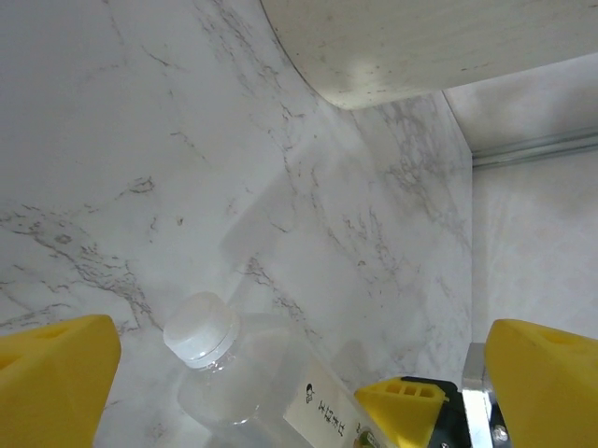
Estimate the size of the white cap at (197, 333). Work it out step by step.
Real size ≈ 2.9 cm
Opposite edges: (178, 356), (224, 304)
Apparent size = √((224 - 178)² + (356 - 304)²) = 69 px
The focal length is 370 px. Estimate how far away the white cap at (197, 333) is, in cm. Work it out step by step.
Depth = focal length × real size / apparent size = 370 × 2.9 / 69 = 15.6 cm
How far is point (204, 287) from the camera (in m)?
0.204
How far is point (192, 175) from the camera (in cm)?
20.5
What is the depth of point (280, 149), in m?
0.270
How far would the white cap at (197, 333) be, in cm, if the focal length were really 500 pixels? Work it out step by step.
Depth = focal length × real size / apparent size = 500 × 2.9 / 69 = 21.0 cm
